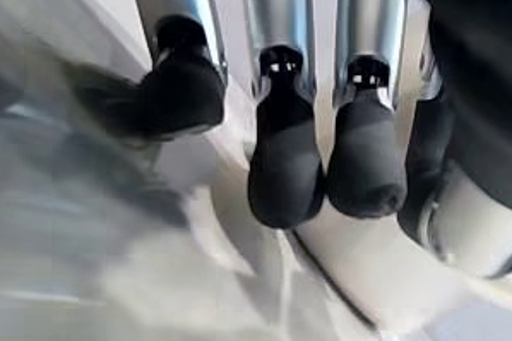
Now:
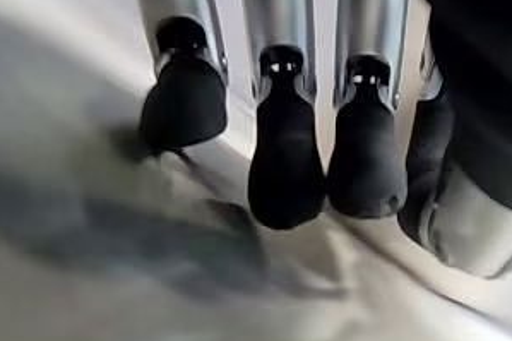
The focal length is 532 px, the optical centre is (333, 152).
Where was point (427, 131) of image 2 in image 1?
on the gripper
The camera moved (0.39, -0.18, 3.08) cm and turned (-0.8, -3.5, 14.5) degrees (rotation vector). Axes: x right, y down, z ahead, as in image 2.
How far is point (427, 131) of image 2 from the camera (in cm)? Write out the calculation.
In image 1: it moves with the camera, so can't triangulate
Estimated depth ≈ 12.9 cm
